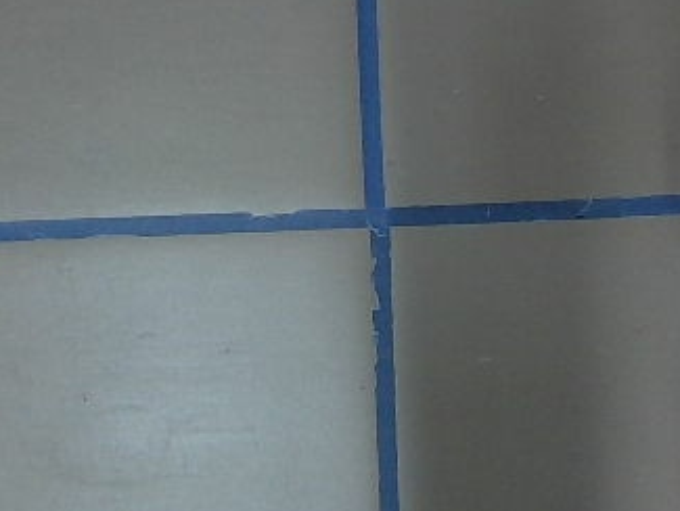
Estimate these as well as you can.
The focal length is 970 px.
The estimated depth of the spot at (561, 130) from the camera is 48 cm.
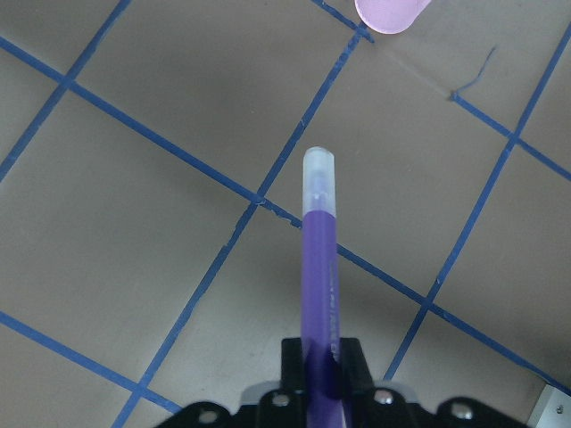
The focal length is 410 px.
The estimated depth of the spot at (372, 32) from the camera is 51 cm.
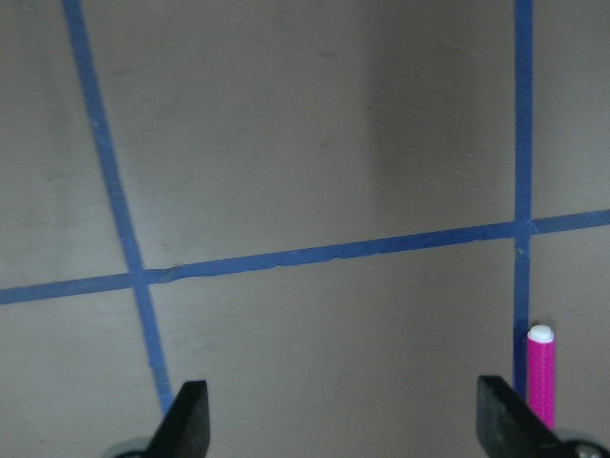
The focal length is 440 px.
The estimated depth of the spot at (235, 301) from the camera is 28 cm.
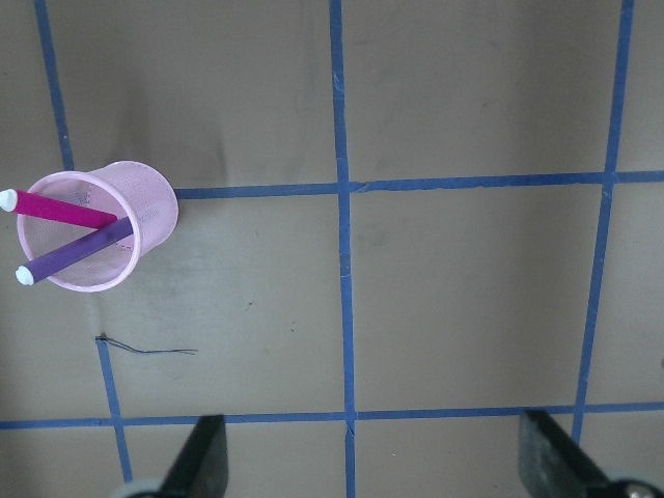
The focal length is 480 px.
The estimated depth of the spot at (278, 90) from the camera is 41 cm.
